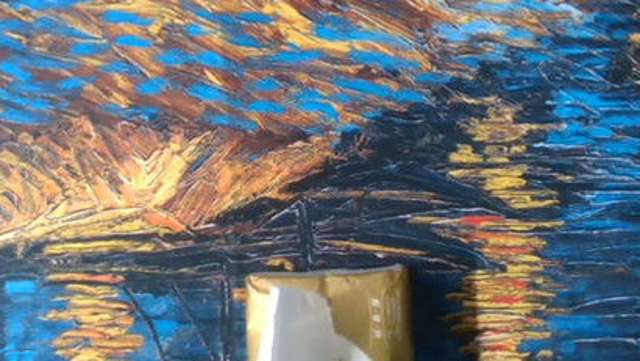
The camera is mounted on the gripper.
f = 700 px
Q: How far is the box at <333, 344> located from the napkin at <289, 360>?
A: 2.7 cm
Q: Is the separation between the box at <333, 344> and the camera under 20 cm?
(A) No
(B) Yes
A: (A) No
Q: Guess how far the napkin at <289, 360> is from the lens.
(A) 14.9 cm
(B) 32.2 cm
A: (B) 32.2 cm
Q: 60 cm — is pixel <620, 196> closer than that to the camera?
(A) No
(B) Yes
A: (B) Yes
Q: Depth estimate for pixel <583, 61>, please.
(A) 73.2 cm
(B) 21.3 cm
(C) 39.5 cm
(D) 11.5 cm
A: (C) 39.5 cm
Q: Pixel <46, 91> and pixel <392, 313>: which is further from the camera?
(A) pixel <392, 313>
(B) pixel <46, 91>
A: (B) pixel <46, 91>
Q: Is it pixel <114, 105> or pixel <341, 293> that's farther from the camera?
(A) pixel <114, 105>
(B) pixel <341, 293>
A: (A) pixel <114, 105>
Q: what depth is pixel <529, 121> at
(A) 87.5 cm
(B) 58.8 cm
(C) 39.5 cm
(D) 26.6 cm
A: (C) 39.5 cm
